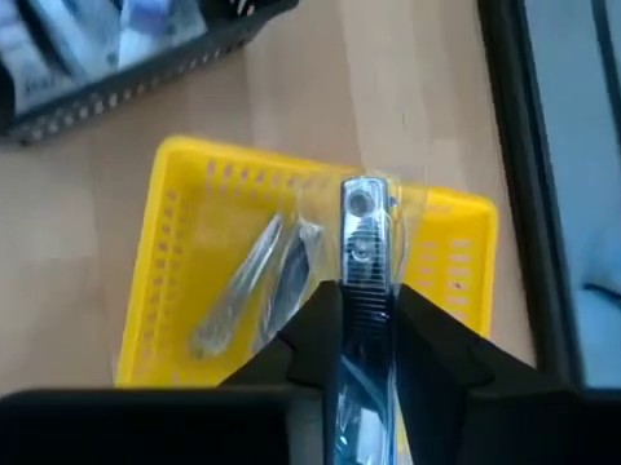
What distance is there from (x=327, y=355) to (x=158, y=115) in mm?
185

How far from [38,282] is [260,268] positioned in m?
0.101

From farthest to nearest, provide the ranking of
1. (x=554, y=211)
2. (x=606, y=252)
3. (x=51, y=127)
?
(x=606, y=252)
(x=554, y=211)
(x=51, y=127)

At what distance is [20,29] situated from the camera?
0.567 ft

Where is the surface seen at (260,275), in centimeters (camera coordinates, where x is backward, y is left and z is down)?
(-20.5, 2.4, 2.1)

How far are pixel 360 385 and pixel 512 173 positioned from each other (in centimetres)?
21.9

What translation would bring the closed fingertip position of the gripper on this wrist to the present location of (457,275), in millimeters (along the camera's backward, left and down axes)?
(-100, -59, 4)

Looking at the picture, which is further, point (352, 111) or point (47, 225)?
point (352, 111)

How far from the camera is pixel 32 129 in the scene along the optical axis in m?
0.170

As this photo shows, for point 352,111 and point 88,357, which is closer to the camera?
point 88,357

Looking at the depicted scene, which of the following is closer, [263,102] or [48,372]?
[48,372]

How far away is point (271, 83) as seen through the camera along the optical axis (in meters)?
0.231

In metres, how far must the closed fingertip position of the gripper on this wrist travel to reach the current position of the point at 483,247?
0.110

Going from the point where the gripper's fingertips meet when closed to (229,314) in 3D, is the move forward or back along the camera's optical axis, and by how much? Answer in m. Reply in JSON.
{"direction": "forward", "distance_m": 0.093}

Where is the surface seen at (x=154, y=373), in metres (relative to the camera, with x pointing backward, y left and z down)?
(-0.177, 0.065, 0.059)

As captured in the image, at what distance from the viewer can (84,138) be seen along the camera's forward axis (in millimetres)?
205

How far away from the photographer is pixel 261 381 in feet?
0.195

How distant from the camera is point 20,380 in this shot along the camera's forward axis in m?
0.191

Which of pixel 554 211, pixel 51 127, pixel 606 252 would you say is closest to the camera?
pixel 51 127

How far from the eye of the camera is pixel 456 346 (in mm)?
70

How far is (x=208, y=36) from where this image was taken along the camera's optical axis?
17.1cm

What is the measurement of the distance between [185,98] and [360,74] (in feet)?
0.330

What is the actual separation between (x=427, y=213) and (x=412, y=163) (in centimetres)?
5.4

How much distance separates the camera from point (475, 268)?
0.198 metres

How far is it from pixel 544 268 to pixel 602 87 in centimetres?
153.6

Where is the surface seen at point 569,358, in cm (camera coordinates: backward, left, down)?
(-24.8, -15.8, 7.7)

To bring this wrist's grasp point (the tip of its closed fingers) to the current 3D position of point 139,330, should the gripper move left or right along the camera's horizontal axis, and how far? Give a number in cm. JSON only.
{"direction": "left", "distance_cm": 7.6}
